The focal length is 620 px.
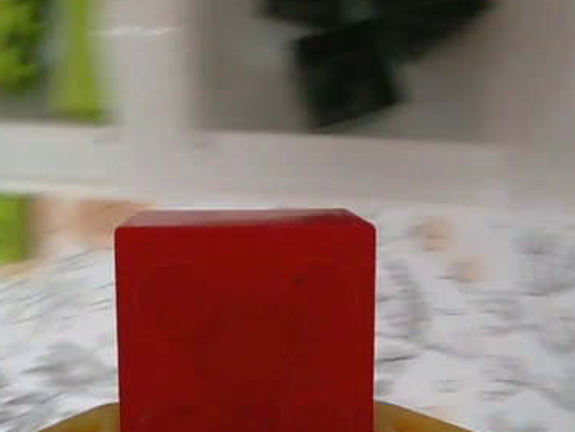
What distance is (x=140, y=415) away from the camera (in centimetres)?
7.3

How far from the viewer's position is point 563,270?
0.232 m

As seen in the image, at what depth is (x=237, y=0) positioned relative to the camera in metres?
0.229

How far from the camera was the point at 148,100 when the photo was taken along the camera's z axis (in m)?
0.168

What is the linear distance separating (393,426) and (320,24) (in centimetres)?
16.2

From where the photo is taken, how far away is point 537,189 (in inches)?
7.53

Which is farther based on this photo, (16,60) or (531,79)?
(16,60)

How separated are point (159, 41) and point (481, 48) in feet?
0.423

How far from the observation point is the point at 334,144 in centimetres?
18.6

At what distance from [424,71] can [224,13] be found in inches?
3.05

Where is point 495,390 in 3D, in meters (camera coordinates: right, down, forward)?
(0.074, 0.063, 0.229)

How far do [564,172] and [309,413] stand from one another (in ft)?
0.462

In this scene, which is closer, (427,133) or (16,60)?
(16,60)

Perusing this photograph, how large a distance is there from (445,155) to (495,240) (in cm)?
6.0

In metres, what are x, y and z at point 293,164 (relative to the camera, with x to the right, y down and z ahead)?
(0.002, -0.016, 0.189)

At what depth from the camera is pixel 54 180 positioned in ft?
0.638

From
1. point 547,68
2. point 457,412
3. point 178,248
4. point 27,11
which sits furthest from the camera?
point 457,412

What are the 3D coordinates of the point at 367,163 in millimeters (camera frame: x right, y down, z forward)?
(24, -16, 189)

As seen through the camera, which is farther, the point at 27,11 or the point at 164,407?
the point at 27,11

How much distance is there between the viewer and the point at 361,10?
21.8 cm

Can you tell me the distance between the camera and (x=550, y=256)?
23.2 centimetres

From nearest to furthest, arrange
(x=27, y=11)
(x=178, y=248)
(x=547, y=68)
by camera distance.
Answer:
(x=178, y=248) < (x=547, y=68) < (x=27, y=11)

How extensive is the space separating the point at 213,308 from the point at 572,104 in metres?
0.133
